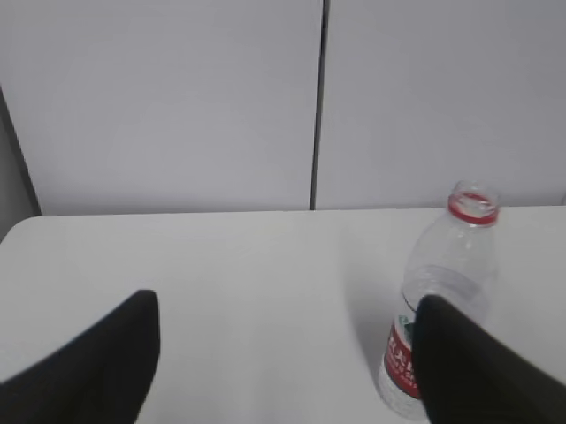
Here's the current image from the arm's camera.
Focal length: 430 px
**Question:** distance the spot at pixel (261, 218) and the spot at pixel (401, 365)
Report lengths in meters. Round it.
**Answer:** 0.30 meters

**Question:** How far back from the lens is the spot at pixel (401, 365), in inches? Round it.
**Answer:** 13 inches

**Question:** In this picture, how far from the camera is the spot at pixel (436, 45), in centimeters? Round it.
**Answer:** 52 centimeters

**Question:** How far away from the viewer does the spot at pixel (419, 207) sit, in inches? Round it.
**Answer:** 26 inches

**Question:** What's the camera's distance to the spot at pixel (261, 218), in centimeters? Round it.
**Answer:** 60 centimeters

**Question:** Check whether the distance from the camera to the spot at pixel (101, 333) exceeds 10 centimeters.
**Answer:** no

